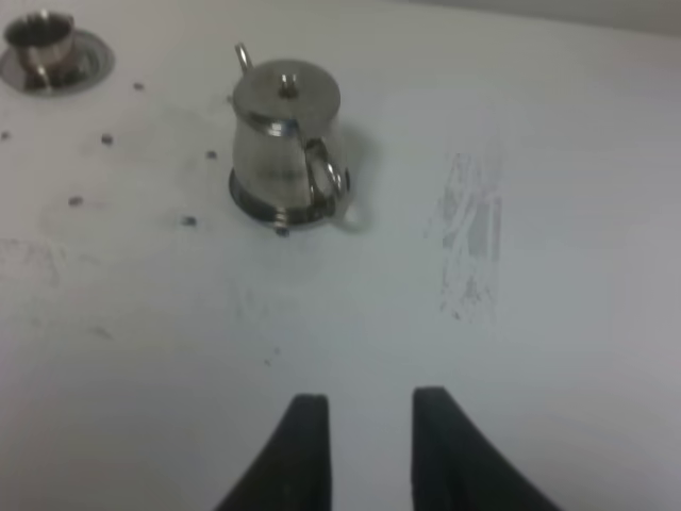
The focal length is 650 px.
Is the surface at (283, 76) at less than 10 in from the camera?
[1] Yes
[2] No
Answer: [2]
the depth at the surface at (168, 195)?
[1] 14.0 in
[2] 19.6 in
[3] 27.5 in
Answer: [2]
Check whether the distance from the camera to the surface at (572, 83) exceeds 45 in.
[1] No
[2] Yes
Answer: [1]
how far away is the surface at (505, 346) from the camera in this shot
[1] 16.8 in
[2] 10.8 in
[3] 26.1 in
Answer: [1]
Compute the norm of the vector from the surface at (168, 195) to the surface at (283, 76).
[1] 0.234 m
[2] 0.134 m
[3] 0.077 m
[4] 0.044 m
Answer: [2]
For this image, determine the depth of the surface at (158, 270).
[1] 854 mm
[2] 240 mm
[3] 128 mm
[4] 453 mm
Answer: [4]
